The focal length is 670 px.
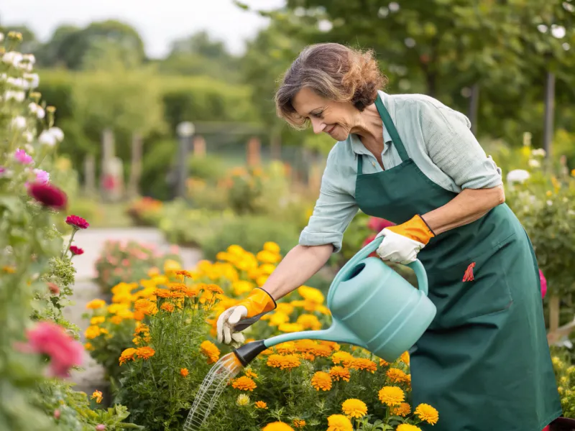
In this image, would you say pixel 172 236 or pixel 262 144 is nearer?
pixel 172 236

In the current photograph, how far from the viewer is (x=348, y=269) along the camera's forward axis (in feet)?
5.82

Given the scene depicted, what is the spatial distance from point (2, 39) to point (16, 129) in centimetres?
49

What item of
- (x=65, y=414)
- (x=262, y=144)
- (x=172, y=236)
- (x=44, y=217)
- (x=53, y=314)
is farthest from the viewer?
(x=262, y=144)

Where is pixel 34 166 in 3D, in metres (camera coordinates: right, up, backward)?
(-0.81, 0.16, -2.15)

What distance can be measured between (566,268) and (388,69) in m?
2.33

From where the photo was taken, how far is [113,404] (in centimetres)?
208

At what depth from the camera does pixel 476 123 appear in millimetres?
5336

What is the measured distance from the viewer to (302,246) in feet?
6.85

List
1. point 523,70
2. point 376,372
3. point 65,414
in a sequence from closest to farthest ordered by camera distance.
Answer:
point 65,414
point 376,372
point 523,70

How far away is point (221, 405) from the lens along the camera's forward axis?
1840 millimetres

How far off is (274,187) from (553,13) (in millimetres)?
4773

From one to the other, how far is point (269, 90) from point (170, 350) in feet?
44.1

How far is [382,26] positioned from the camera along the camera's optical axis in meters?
4.43

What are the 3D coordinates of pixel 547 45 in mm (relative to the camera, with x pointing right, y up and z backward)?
(1624, 1063, -4168)

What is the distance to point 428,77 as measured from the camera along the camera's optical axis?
15.6ft

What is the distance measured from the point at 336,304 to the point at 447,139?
0.54 m

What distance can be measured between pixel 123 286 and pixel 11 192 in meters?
1.46

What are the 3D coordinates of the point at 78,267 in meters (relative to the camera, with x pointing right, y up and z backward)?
(-1.93, -0.48, -6.18)

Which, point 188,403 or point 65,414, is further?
point 188,403

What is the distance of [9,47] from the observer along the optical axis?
263 cm

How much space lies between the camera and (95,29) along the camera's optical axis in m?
37.8

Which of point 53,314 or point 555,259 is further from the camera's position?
point 555,259
